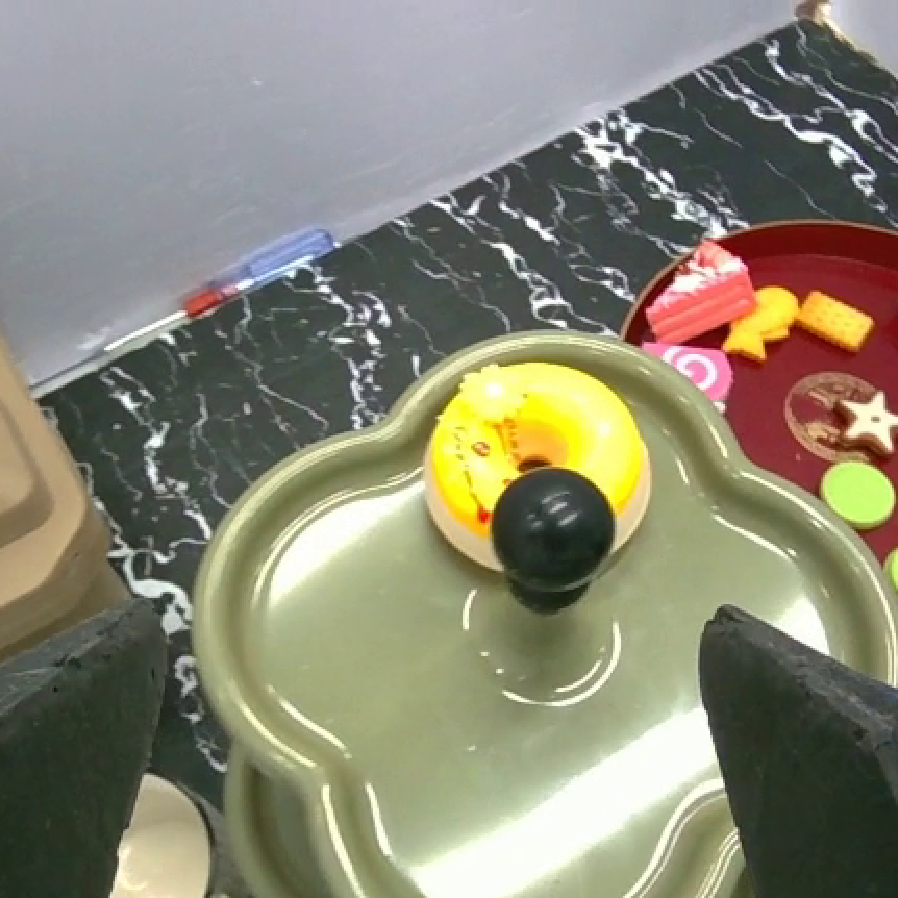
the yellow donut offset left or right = Right by 28 mm.
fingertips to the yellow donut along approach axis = 110 mm.
